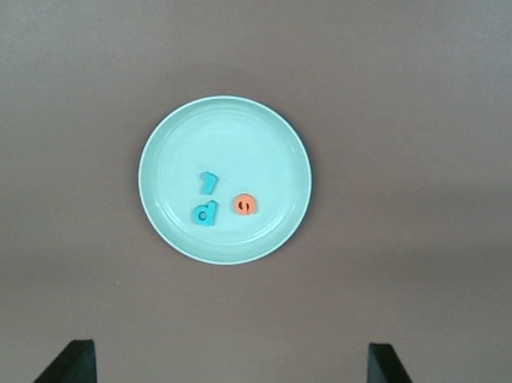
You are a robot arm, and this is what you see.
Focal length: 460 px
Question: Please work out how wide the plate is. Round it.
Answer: 20 cm

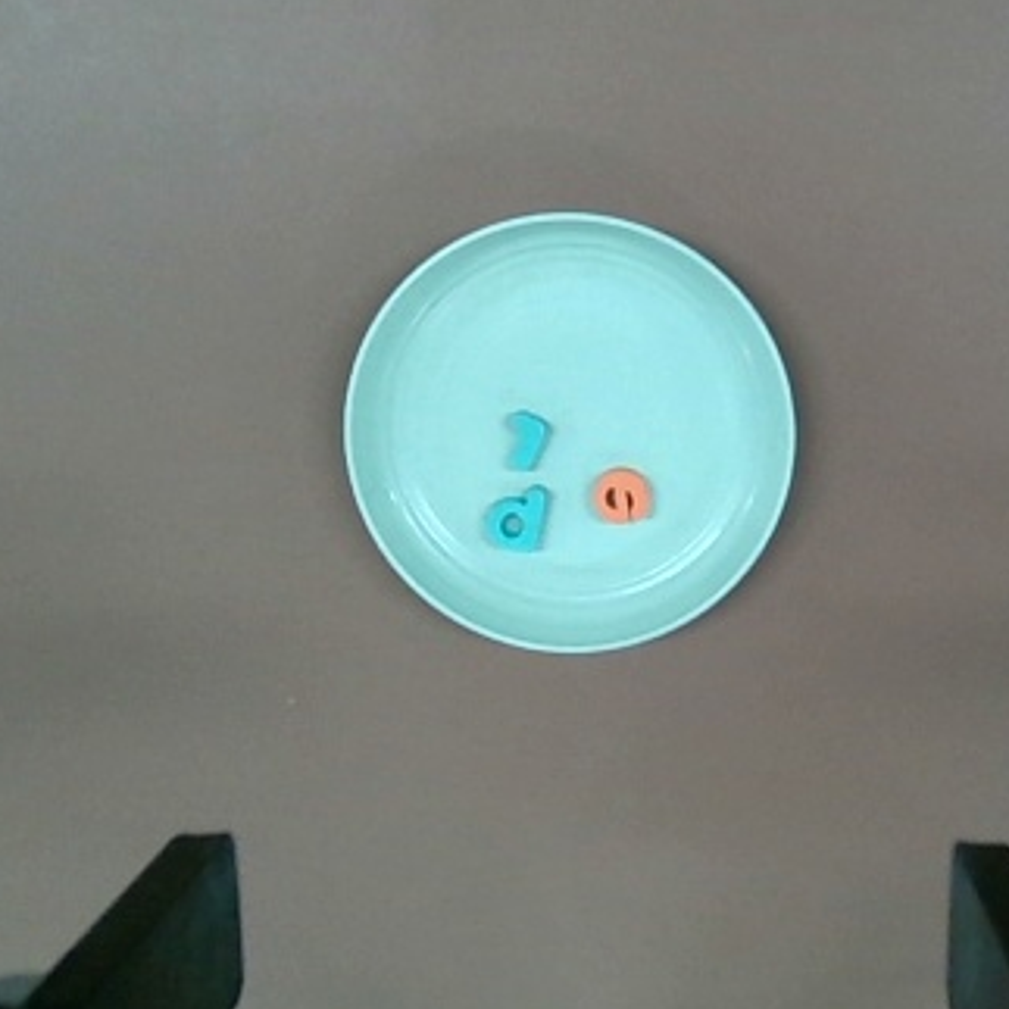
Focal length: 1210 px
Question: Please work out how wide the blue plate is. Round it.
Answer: 20 cm

